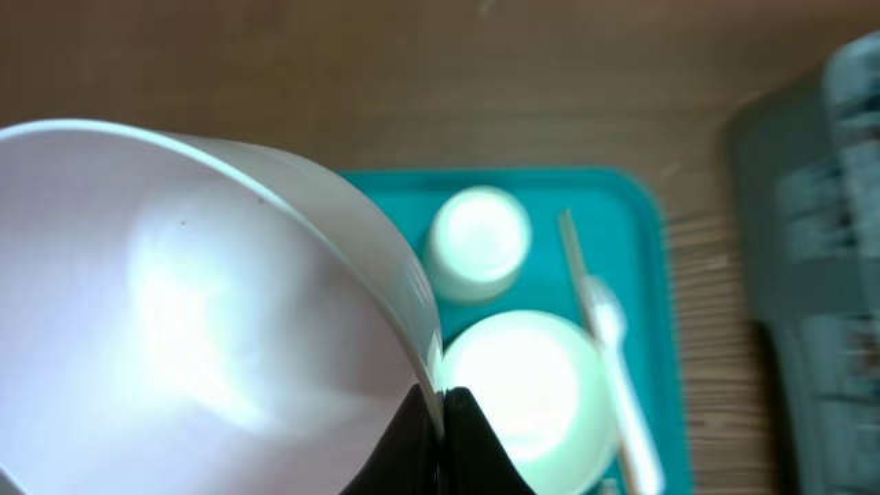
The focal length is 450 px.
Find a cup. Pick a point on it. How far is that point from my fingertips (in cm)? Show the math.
Where the fingertips would meet: pixel (437, 407), depth ≈ 9.5 cm
Cup: pixel (524, 358), depth ≈ 32.5 cm
Forward = object depth - fingertip depth = 32.5 - 9.5 = 23.0 cm
Right of the fingertips ≈ 6.1 cm
Down from the fingertips ≈ 4.6 cm
Distance = √(forward² + right² + down²) = √(23.0² + 6.1² + 4.6²) = 24.2 cm
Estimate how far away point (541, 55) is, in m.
0.380
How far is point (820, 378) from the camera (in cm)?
28.2
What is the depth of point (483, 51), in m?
0.380
